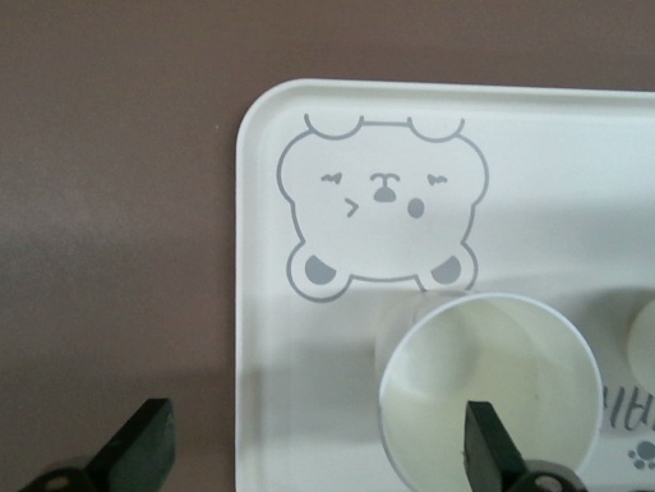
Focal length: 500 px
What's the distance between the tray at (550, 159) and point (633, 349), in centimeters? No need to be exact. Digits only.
10
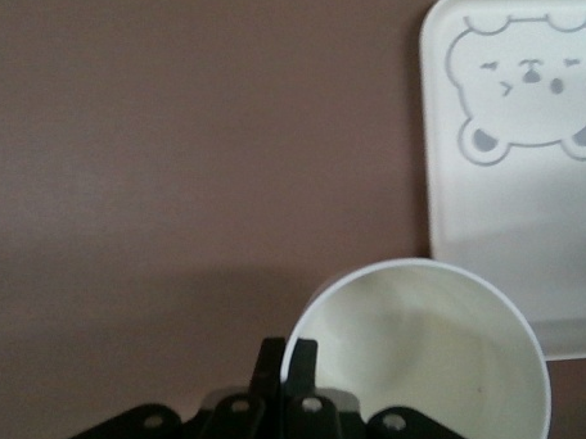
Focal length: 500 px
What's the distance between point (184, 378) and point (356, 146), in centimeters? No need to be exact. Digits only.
17
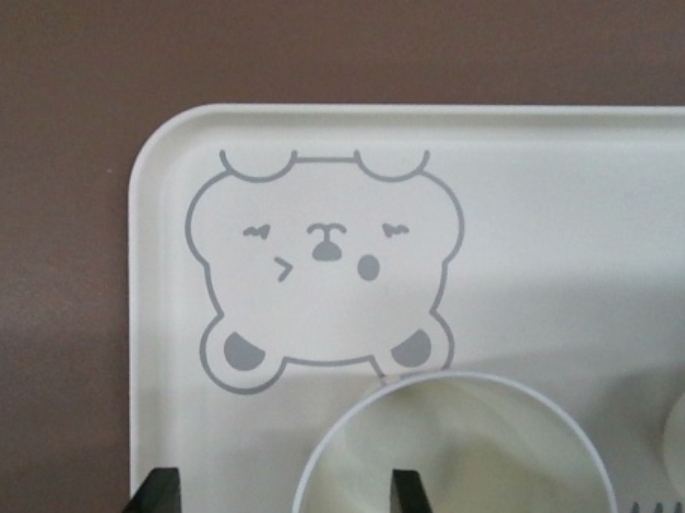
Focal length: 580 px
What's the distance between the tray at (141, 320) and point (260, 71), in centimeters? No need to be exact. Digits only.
10
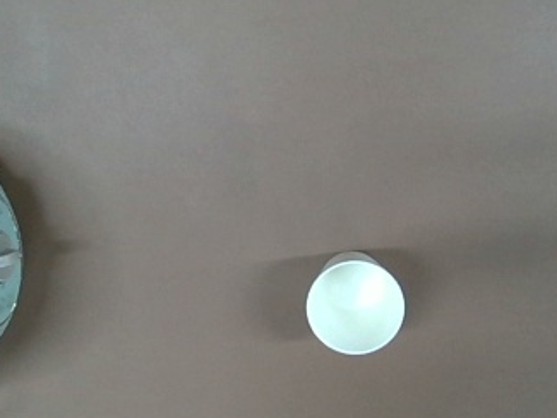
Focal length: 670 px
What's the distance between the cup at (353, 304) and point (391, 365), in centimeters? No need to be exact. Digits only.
13
